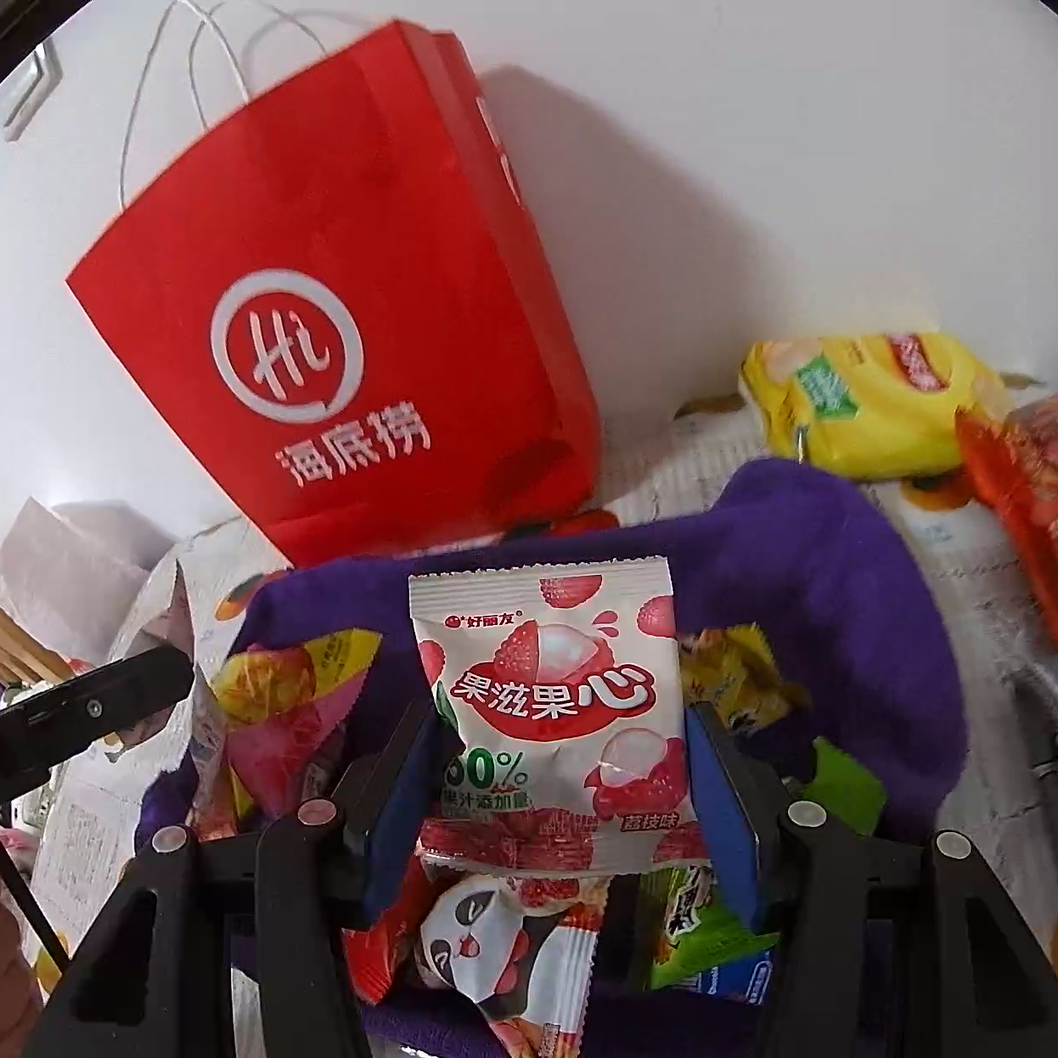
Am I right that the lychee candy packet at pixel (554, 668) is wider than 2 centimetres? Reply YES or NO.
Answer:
YES
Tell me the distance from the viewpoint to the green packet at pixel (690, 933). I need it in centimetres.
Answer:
10.7 centimetres
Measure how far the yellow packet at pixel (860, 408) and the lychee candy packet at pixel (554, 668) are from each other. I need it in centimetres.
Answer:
21.5 centimetres
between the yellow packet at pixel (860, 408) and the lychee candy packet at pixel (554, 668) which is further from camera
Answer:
The yellow packet
